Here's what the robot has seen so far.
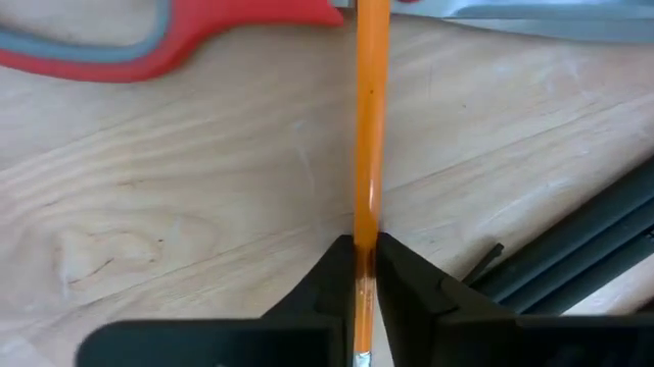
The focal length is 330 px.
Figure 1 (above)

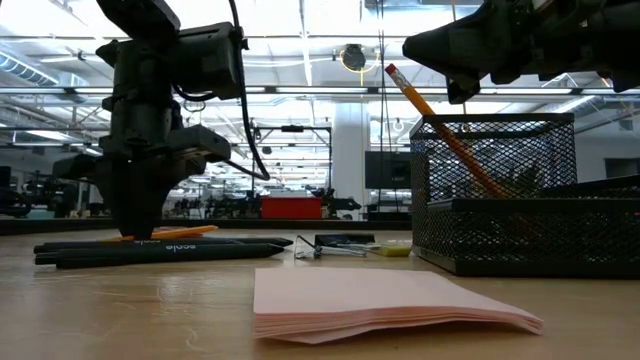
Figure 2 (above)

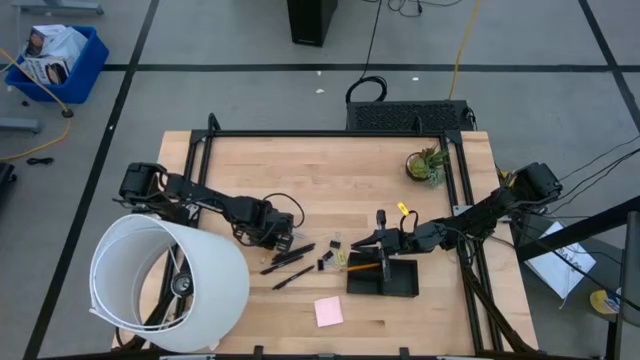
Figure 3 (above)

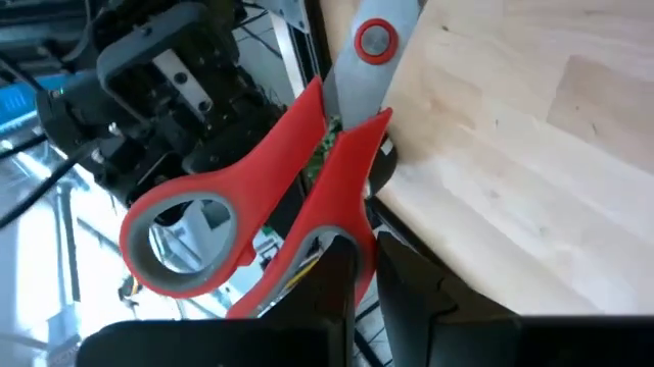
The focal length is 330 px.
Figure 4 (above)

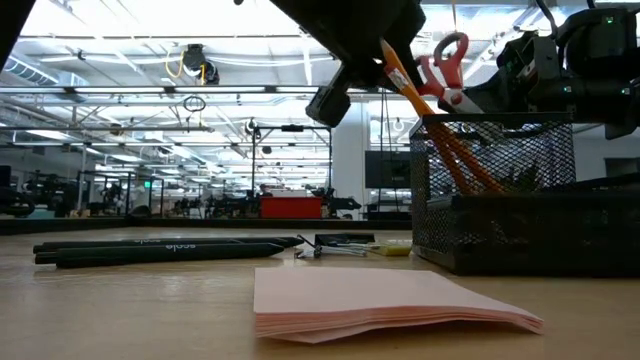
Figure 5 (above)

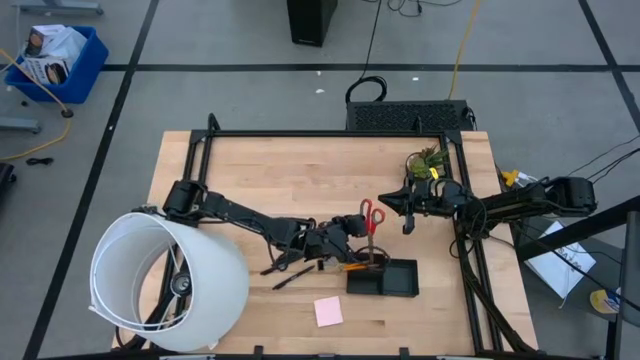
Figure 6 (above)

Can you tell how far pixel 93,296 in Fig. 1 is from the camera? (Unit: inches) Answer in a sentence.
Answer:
The depth is 3.9in.
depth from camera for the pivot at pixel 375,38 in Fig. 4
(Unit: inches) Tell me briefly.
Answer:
Depth: 4.2in.
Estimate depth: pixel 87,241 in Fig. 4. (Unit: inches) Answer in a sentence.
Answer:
The camera is 151.3in from pixel 87,241 in Fig. 4.
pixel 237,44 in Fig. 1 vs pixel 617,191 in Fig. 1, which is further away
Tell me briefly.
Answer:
Pixel 617,191 in Fig. 1.
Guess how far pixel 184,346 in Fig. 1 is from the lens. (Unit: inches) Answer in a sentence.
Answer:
It's about 1.4in away.
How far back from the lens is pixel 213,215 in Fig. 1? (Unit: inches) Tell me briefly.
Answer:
Depth: 3.7in.
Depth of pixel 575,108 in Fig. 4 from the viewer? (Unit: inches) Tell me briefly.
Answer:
About 7.8in.
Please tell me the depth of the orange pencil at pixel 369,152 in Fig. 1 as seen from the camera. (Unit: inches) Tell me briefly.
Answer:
Approximately 3.4in.
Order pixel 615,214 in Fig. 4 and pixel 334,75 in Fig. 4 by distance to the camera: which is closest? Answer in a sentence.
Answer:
I'd say pixel 334,75 in Fig. 4.
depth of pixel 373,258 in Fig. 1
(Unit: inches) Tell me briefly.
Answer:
3.9in or so.
